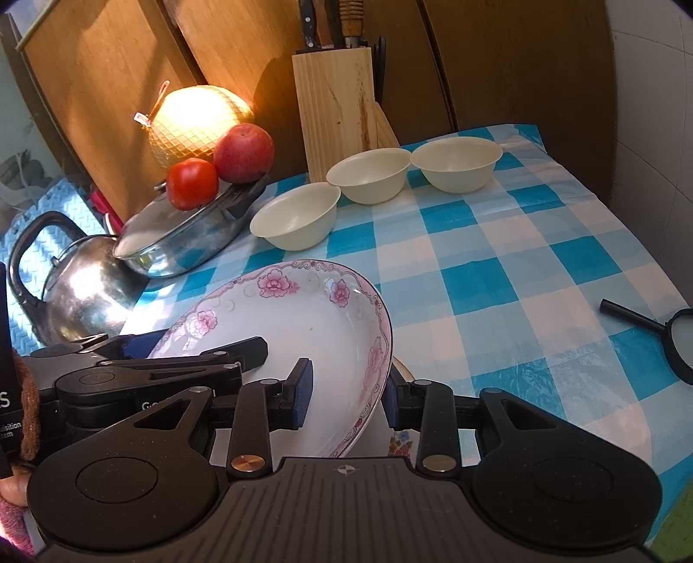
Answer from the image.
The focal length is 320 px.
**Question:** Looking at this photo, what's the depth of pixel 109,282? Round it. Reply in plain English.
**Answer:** In this image, the depth of pixel 109,282 is roughly 17 inches.

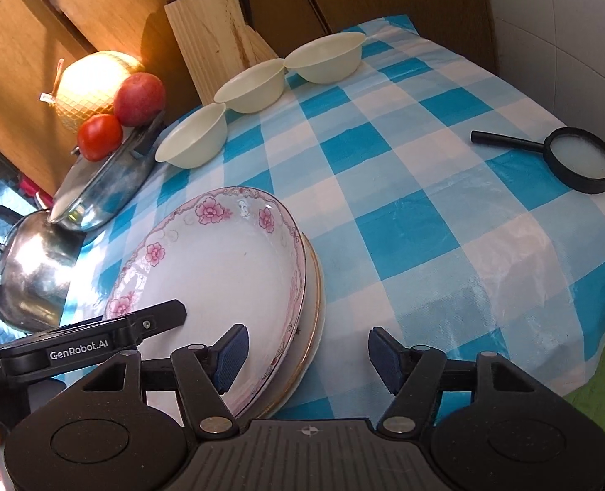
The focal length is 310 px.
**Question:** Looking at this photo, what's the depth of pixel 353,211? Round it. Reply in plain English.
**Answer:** In this image, the depth of pixel 353,211 is roughly 9 inches.

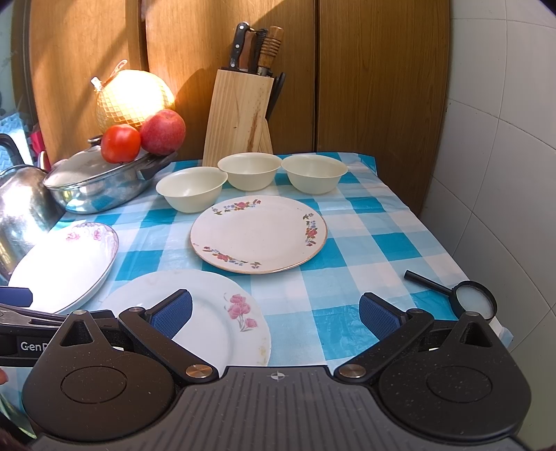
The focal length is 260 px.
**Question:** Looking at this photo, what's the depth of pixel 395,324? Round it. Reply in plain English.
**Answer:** In this image, the depth of pixel 395,324 is roughly 4 inches.

